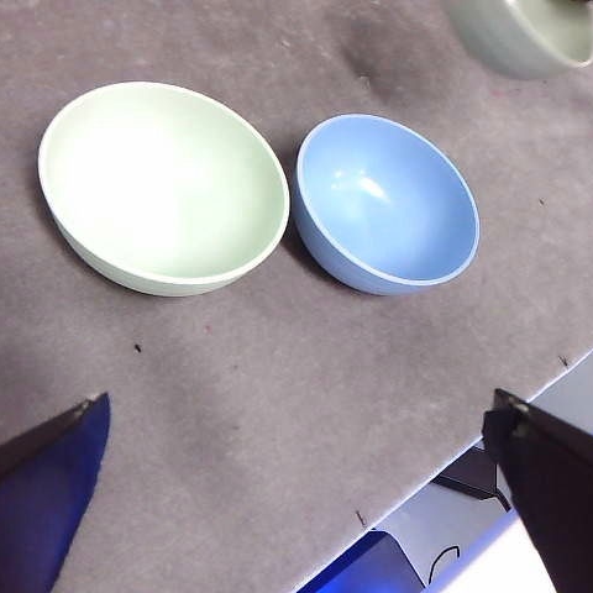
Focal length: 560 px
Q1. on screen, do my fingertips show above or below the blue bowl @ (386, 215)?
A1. below

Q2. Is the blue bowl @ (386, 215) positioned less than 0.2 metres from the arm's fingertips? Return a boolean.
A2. false

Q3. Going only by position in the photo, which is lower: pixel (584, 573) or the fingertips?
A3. pixel (584, 573)

